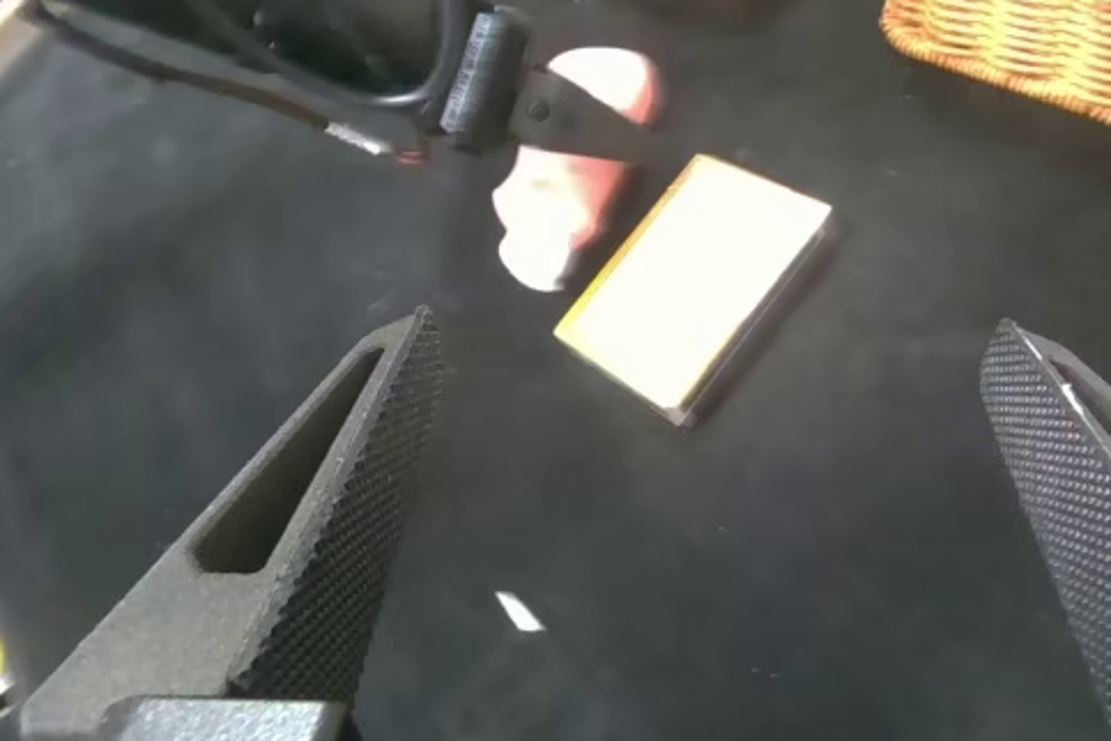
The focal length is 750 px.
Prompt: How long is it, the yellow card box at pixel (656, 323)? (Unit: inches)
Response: Approximately 3.8 inches

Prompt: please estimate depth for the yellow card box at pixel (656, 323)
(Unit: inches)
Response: Approximately 11.1 inches

